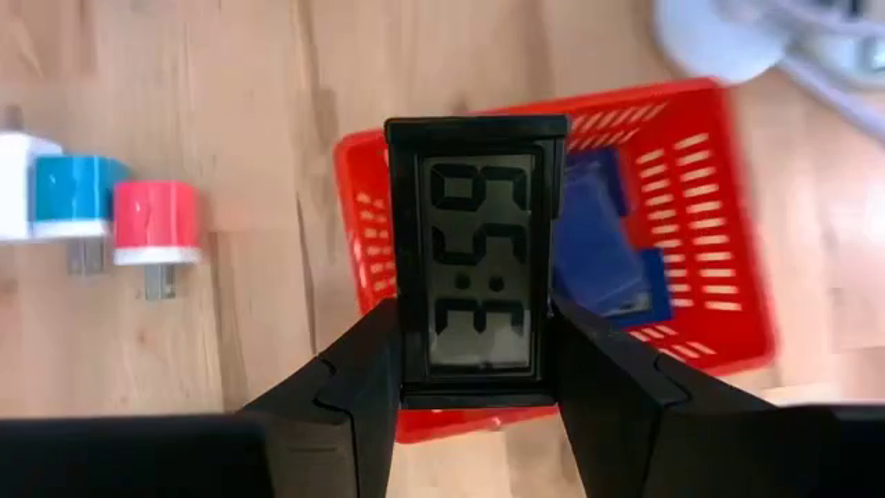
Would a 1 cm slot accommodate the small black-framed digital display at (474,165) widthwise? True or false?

false

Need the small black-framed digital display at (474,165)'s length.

6.3 cm end to end.

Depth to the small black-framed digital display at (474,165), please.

9.1 cm, roughly.

